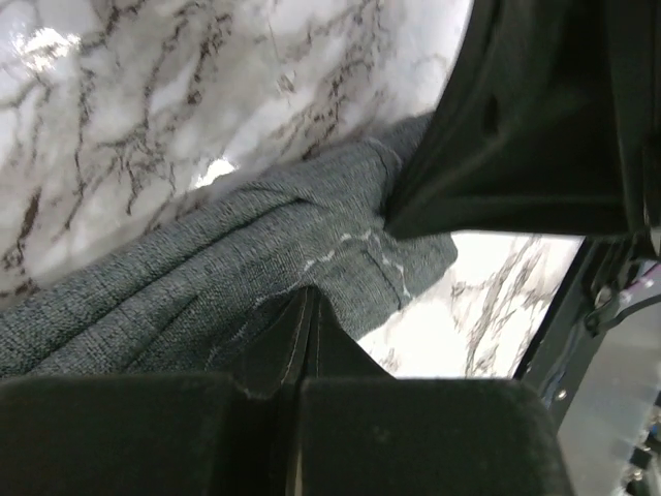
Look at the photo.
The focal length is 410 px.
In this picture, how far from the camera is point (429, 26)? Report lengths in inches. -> Estimated at 6.9 in.
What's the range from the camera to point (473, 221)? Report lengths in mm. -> That's 142 mm.
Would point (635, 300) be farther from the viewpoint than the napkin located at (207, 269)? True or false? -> True
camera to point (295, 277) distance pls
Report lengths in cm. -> I'd estimate 13.8 cm.
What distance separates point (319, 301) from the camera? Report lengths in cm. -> It's about 13.1 cm away.
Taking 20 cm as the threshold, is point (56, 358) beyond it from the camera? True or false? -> False
